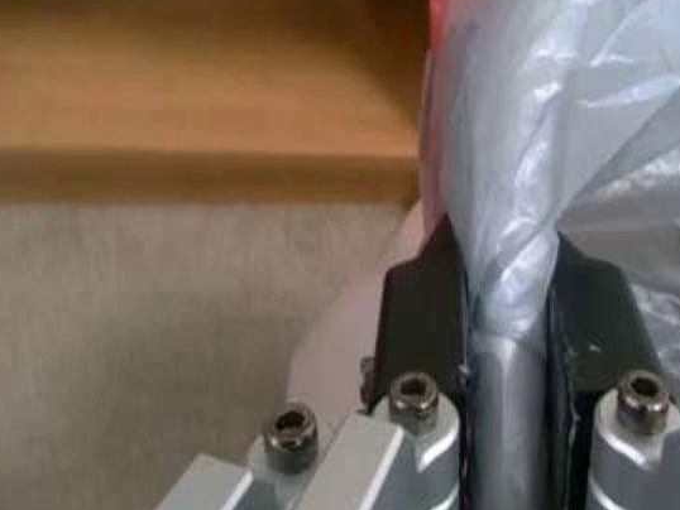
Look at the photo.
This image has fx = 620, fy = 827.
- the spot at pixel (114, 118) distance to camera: 16.7 inches
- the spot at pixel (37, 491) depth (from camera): 15.7 inches
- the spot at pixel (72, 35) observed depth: 17.5 inches
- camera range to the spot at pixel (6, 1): 17.5 inches
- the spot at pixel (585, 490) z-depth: 3.7 inches
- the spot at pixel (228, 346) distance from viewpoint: 17.7 inches
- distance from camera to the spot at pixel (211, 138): 16.9 inches
